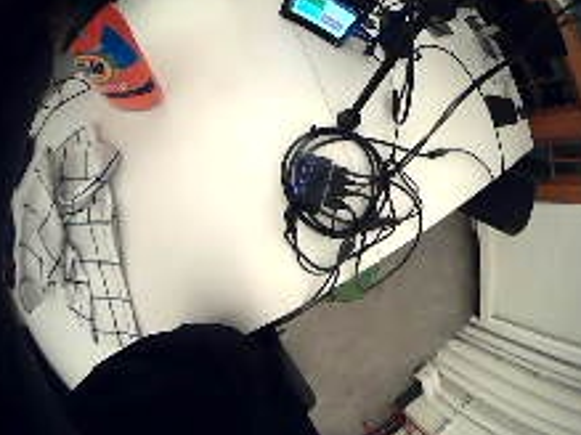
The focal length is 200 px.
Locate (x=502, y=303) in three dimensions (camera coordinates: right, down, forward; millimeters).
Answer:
(1834, 739, 1019)

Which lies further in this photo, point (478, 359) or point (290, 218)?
point (478, 359)

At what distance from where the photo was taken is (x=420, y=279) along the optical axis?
116.1 centimetres

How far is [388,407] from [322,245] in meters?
1.855

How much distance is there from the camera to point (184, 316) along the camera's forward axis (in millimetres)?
241

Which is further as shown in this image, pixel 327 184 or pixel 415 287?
pixel 415 287

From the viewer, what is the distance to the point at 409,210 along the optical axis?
31.1cm

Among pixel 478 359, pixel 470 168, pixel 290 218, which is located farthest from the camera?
pixel 478 359

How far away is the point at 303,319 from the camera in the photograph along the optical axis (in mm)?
1074

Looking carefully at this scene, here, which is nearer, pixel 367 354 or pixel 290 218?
pixel 290 218

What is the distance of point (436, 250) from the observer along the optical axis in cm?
118.6

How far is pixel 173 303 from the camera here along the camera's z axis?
23.8 cm

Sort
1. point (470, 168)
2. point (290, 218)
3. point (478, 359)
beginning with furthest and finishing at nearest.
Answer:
point (478, 359) → point (470, 168) → point (290, 218)

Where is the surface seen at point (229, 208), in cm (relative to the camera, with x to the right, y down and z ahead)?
(-7.7, -1.2, 25.3)

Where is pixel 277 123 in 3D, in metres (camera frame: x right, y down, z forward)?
(-0.021, -0.128, 0.263)

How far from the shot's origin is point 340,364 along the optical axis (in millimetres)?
1062

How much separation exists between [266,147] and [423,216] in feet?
0.953

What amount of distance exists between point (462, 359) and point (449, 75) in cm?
197.4

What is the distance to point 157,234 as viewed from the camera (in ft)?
0.771

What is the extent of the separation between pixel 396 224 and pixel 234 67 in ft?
1.103

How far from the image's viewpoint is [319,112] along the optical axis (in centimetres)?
27.5

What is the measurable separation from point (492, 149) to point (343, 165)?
51.1 centimetres

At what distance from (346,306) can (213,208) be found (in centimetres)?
109.2
